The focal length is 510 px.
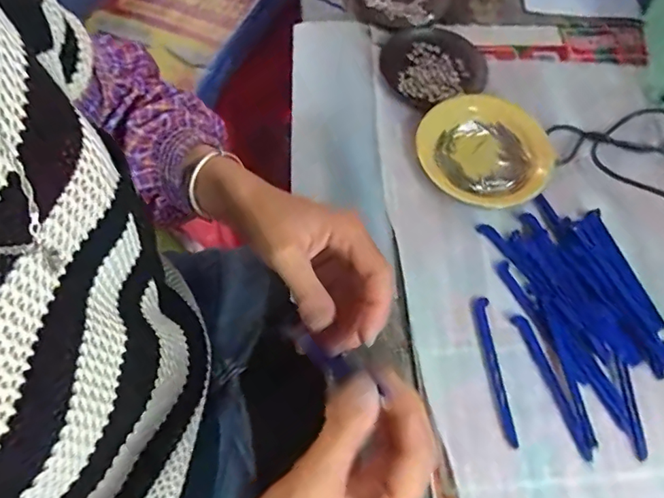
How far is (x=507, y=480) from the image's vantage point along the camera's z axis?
0.382 meters

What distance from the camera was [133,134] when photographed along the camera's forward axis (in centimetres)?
38.6

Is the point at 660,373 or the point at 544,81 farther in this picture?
the point at 544,81

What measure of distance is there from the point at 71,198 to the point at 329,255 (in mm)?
150

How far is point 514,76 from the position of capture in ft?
1.875

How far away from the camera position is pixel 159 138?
39.9 cm

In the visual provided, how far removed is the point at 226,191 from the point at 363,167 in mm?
181

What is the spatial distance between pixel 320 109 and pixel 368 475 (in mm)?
377

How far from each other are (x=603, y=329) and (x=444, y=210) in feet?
0.567

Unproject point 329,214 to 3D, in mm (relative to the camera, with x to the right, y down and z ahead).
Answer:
(-1, -22, 325)

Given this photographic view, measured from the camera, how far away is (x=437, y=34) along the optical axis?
565 millimetres

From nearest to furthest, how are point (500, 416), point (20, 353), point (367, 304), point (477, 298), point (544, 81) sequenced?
point (20, 353) < point (367, 304) < point (500, 416) < point (477, 298) < point (544, 81)

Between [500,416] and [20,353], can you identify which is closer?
[20,353]

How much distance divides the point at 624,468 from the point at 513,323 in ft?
0.448

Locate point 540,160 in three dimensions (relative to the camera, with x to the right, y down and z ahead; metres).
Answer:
(0.207, -0.088, 0.495)

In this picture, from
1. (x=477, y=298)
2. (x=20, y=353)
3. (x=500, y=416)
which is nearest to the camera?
(x=20, y=353)

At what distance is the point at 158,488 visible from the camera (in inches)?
14.33

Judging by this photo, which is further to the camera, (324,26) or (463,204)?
(324,26)

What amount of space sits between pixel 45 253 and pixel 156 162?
0.165 meters

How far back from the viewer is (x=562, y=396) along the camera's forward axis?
0.407 m

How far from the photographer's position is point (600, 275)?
0.446m

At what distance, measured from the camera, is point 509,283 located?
450 millimetres

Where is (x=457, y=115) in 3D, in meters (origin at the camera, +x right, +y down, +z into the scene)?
(0.127, -0.135, 0.511)
